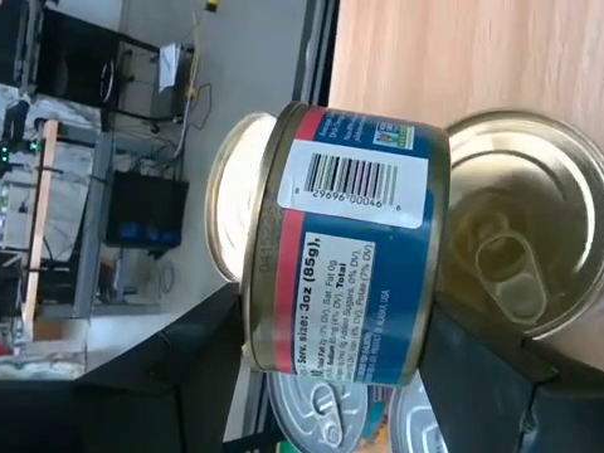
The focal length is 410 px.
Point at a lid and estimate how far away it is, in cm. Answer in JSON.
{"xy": [233, 194], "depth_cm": 21.4}
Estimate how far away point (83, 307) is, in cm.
260.2
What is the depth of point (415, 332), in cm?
9.1
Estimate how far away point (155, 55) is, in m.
3.155
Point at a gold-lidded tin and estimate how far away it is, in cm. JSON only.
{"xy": [350, 175], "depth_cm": 9.1}
